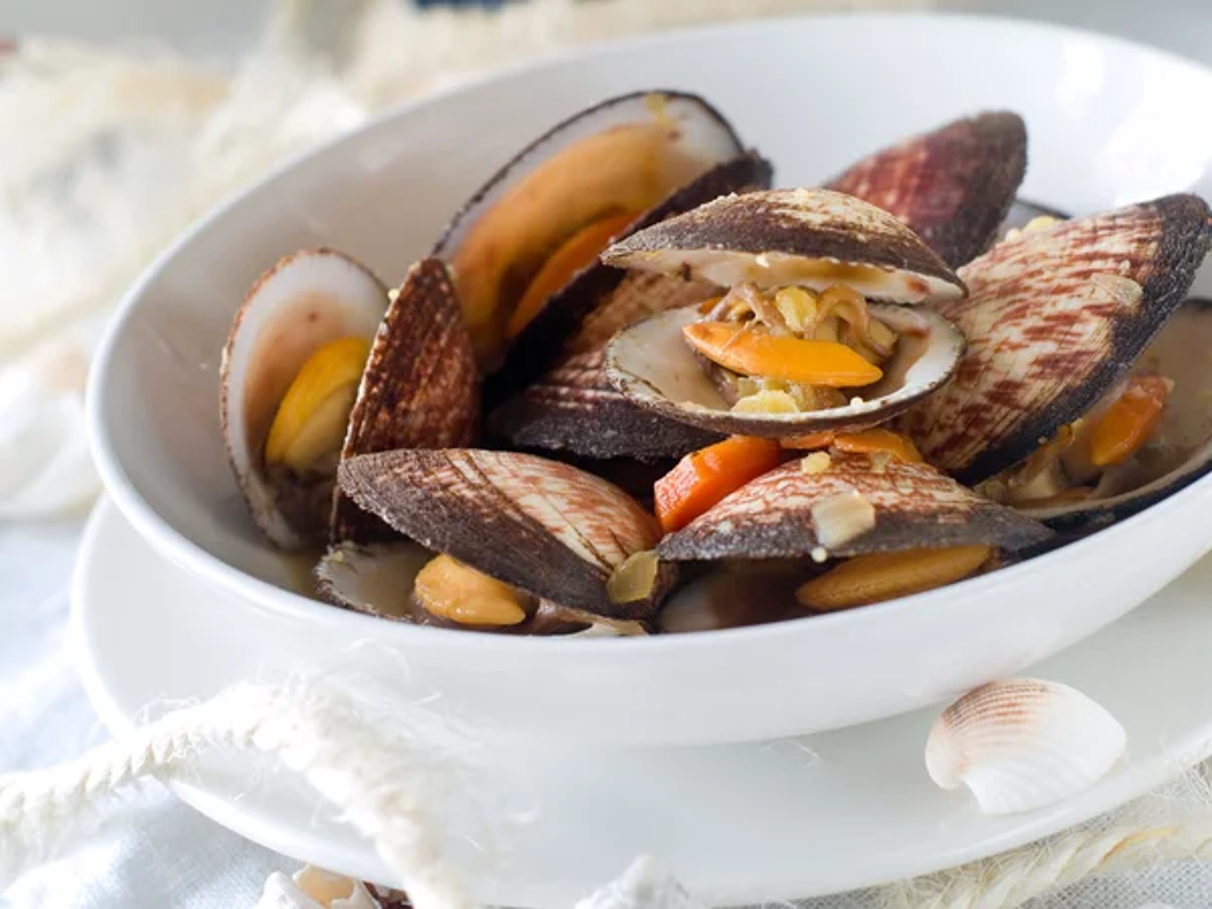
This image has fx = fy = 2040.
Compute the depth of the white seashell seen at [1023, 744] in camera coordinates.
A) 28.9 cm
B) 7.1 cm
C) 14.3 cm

A

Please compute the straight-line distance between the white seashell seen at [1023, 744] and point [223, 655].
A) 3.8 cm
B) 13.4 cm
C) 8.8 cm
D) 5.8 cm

B

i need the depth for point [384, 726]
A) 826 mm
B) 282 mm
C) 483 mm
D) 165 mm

B

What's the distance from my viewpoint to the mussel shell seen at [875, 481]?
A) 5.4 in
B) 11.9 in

B

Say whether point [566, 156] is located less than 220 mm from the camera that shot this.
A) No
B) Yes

A

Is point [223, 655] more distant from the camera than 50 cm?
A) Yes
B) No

B

